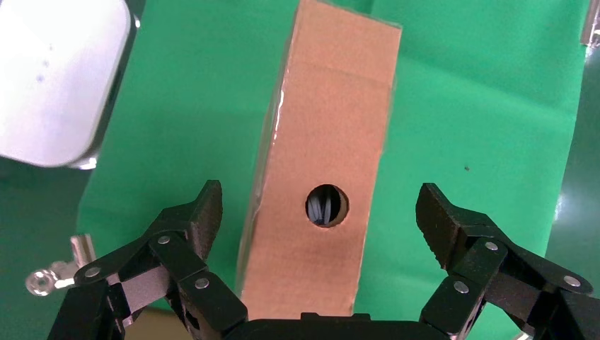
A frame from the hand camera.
Prompt: Depth of pixel (394, 188) from the viewer? Give it in m. Leave out the unit.
Response: 0.407

Prompt: Range to pixel (477, 145)? Give it in m. Leave out the unit.
Response: 0.417

Prompt: How far does pixel (432, 168) lie from the point of view of this shot? Give it in m. Leave out the unit.
Response: 0.411

Prompt: I'd like to know the distance between pixel (394, 188) and pixel (527, 112). Give it in m. Leave out the unit.
Response: 0.218

